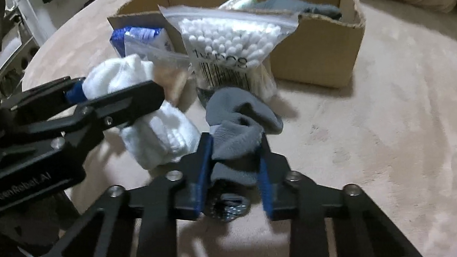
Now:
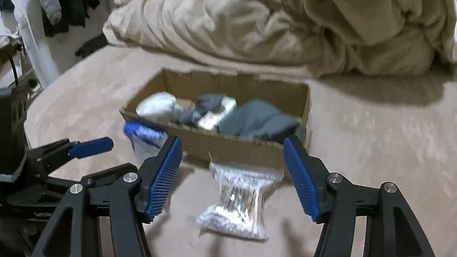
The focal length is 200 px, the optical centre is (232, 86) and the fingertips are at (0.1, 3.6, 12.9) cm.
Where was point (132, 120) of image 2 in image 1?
[122, 24]
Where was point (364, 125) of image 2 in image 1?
[405, 41]
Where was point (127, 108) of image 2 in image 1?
[117, 13]
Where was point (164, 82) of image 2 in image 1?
out of view
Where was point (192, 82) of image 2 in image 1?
out of view
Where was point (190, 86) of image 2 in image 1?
out of view
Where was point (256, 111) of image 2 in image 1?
[283, 2]
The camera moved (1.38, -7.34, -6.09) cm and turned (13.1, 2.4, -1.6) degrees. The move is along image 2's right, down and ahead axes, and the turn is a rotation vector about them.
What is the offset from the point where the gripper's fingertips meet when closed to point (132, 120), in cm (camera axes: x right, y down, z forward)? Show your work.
Match in image 1: (122, 24)
Lens distortion: too large to triangulate
Depth ≈ 24.7 cm
Right of the camera ≈ -13.7 cm
Down from the camera ≈ 4.7 cm
Offset = (right, down, depth) - fingertips = (-13.7, 4.7, 24.7) - (0.1, 3.6, 12.9) = (-13.8, 1.1, 11.8) cm
Is that point where the fingertips would close? no
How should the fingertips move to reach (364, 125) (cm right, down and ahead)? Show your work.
Match in image 1: (405, 41)
Lens distortion: too large to triangulate
Depth ≈ 26.5 cm
Right of the camera ≈ 21.1 cm
Down from the camera ≈ 6.3 cm
Offset = (right, down, depth) - fingertips = (21.1, 6.3, 26.5) - (0.1, 3.6, 12.9) = (21.0, 2.7, 13.6) cm
Is that point where the fingertips would close? no
